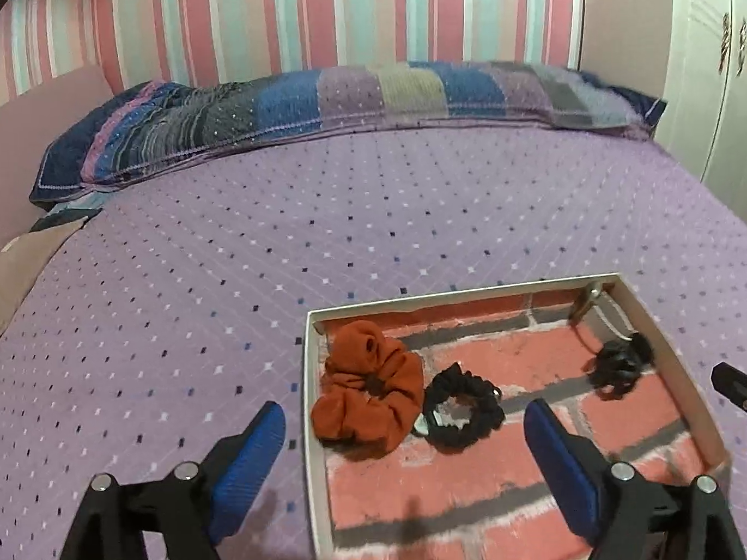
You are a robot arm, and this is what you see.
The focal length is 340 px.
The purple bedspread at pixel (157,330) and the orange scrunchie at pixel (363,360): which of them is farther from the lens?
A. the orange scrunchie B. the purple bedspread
B

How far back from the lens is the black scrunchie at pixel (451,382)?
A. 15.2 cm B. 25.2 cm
B

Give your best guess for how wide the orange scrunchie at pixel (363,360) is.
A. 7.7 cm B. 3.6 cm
A

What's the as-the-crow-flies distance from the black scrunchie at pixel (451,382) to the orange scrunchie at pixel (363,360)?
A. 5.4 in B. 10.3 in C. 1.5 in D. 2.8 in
D

